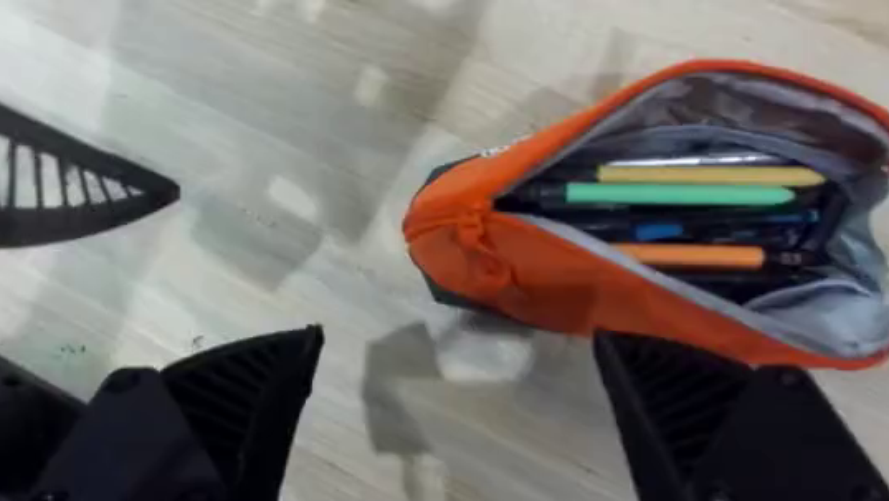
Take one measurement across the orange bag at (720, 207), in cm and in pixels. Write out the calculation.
Real size ≈ 19.8 cm
Opposite edges: (452, 164), (869, 232)
Apparent size = √((869 − 452)² + (232 − 164)²) = 423 px
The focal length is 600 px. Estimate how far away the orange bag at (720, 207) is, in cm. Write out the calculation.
Distance = focal length × real size / apparent size = 600 × 19.8 / 423 = 28.1 cm
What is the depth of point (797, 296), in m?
0.274
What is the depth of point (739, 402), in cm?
13.3
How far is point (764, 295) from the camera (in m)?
0.277
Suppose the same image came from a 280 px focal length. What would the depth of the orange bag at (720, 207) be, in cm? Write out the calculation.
Distance = focal length × real size / apparent size = 280 × 19.8 / 423 = 13.1 cm
